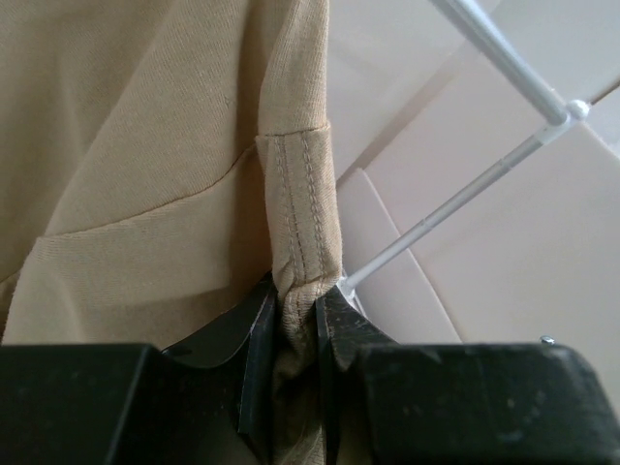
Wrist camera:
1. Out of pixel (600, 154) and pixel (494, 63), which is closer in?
Pixel (494, 63) sits closer.
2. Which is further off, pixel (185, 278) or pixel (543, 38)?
Pixel (543, 38) is deeper.
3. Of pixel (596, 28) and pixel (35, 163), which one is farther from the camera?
Pixel (596, 28) is farther.
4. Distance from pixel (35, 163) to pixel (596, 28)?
It comes to 135.5 cm.
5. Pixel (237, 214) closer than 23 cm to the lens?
Yes.
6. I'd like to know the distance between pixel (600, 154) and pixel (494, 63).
About 37.6 cm, straight-line.
